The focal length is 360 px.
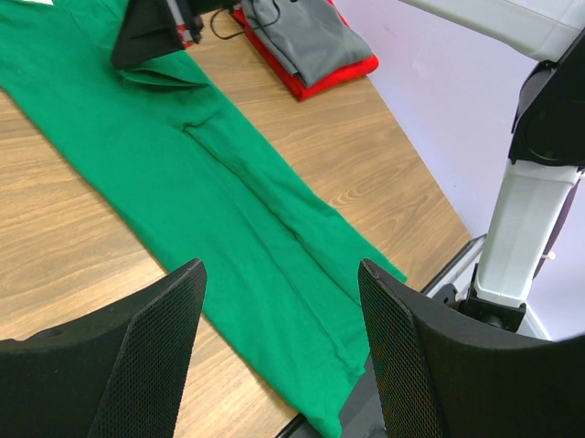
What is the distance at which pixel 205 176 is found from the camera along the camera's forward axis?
0.434 metres

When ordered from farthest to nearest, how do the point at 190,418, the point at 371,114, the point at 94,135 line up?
the point at 371,114
the point at 94,135
the point at 190,418

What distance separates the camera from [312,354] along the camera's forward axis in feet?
1.365

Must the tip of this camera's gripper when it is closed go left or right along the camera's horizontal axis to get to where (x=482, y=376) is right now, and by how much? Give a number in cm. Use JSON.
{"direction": "right", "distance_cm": 3.4}

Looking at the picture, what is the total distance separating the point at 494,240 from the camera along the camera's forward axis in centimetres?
37.9

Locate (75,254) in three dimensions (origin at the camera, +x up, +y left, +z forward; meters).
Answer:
(-0.028, 0.203, 0.327)

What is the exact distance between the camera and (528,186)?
327 mm

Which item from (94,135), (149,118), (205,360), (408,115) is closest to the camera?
(205,360)

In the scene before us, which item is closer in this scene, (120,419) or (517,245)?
(120,419)

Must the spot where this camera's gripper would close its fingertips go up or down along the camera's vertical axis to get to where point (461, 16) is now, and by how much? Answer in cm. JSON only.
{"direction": "up", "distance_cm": 18.2}

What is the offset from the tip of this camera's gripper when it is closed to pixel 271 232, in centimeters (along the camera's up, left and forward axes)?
(0.7, 2.3, 30.8)

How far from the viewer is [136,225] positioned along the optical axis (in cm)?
36.3

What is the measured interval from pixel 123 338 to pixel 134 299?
0.021 metres

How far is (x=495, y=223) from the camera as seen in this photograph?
36.9 cm

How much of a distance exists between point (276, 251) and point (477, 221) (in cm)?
50.3

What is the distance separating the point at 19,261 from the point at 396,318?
0.333m

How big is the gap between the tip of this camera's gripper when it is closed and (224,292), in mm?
256

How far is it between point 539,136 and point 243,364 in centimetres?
34.4

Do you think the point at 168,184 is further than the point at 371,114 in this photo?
No

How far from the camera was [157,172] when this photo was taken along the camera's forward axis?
0.400 m

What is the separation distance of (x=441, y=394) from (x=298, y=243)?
40.8 centimetres

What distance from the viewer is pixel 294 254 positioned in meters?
0.463

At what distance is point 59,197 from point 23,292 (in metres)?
0.094

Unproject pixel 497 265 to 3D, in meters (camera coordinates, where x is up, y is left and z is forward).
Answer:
(-0.046, -0.226, 0.395)

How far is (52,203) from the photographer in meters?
0.334

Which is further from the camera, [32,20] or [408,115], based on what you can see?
[408,115]

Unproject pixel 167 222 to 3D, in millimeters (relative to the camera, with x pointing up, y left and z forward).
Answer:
(1, 137, 384)
